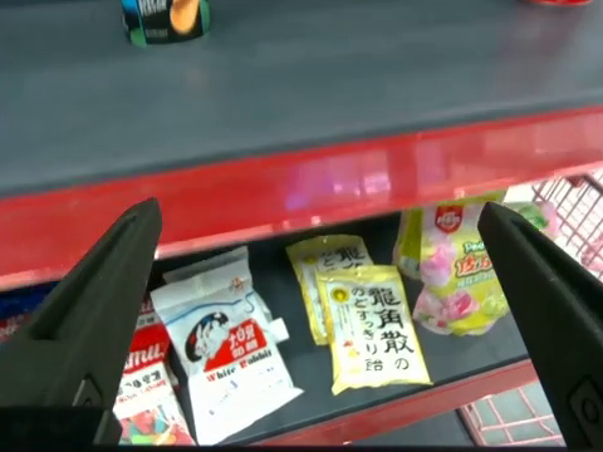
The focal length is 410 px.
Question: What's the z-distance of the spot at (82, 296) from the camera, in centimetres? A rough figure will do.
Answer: Looks like 9 centimetres.

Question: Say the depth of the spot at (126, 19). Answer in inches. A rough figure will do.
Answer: It's about 12 inches away.

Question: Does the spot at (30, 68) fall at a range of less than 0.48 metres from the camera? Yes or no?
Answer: Yes

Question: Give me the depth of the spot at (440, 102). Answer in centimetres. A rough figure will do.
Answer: I'd estimate 25 centimetres.

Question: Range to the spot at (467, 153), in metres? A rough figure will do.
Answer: Depth: 0.24 metres.

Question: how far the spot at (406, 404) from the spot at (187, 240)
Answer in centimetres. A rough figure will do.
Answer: Roughly 46 centimetres in a straight line.

